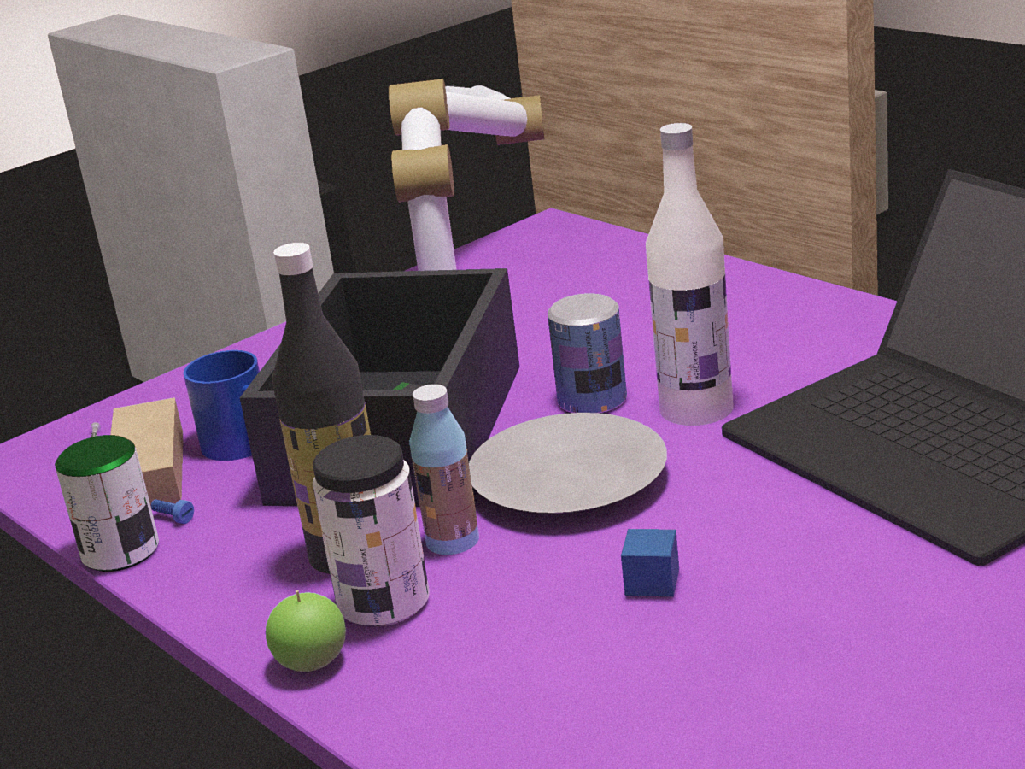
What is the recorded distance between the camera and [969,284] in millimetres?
1595

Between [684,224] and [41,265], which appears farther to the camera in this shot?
[41,265]

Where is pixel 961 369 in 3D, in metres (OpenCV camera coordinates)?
(0.451, -0.015, 1.584)

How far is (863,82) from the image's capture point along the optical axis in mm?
2382

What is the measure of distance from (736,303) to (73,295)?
10.874ft

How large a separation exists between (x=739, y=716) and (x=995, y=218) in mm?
659

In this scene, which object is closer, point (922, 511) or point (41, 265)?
point (922, 511)

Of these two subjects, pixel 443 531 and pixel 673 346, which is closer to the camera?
pixel 443 531

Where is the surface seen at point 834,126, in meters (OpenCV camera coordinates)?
(0.491, -0.395, 2.410)

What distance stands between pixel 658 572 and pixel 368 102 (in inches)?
203.25

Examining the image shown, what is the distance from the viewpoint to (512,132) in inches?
82.11

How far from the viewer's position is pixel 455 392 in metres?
1.50

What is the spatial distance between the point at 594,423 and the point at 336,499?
1.244ft

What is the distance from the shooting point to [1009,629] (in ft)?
4.07

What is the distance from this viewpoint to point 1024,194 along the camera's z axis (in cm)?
156.4

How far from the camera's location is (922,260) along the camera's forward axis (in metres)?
1.65

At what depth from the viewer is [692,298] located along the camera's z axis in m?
1.53
